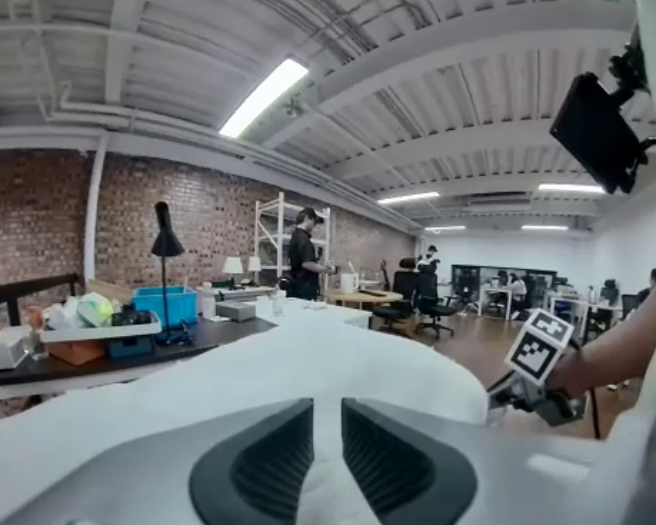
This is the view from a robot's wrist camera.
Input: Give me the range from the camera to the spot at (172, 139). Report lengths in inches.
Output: 89.3 in
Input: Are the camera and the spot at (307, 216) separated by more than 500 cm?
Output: nope
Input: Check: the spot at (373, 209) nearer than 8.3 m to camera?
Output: yep
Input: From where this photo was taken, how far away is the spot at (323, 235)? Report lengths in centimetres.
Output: 401.8 cm
